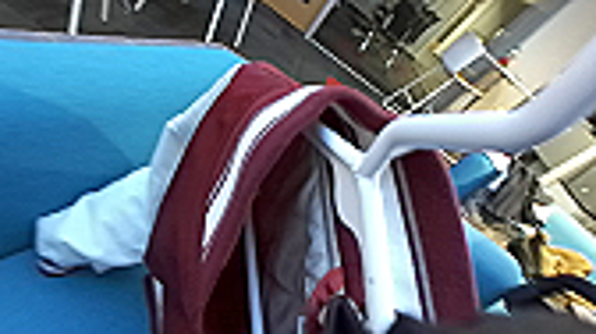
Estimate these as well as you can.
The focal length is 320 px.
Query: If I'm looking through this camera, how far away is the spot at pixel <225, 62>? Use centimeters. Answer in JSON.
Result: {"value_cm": 63.8}
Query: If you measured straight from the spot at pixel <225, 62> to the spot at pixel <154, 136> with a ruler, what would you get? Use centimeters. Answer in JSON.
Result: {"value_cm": 22.7}
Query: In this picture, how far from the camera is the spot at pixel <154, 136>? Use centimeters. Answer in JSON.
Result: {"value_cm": 50.9}
